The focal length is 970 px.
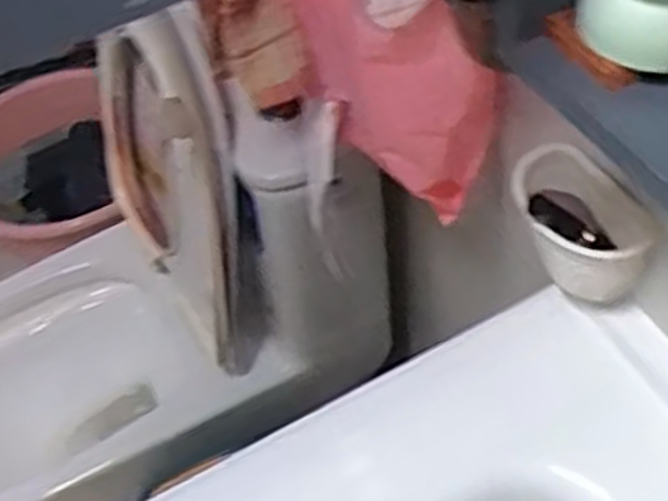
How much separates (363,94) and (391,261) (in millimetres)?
462

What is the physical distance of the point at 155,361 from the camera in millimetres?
1656

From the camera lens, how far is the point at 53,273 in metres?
1.48

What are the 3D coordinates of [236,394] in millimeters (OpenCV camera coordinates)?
(-127, 187, 1328)

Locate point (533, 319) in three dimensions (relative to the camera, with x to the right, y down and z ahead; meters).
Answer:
(0.162, 0.055, 0.792)

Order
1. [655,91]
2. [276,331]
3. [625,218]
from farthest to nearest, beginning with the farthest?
[276,331] > [625,218] > [655,91]

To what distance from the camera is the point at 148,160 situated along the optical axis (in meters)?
1.37

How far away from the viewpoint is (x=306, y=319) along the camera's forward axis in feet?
4.22

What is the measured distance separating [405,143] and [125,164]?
721mm

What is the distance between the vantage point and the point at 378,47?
2.480 feet

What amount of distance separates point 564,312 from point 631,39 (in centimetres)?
33.8

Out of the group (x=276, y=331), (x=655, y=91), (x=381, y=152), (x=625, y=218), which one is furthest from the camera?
(x=276, y=331)

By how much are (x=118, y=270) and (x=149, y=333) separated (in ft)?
0.65

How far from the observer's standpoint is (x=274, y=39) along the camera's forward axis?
2.704 feet

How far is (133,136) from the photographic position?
1367mm

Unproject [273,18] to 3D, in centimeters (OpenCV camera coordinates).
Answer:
(-5.1, -19.6, 80.9)

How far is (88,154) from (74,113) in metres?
0.11

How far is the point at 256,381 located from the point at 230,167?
378mm

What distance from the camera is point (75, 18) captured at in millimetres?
345

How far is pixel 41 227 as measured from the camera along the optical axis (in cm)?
197.9

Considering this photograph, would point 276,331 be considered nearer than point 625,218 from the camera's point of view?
No

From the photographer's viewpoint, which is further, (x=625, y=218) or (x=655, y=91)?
(x=625, y=218)
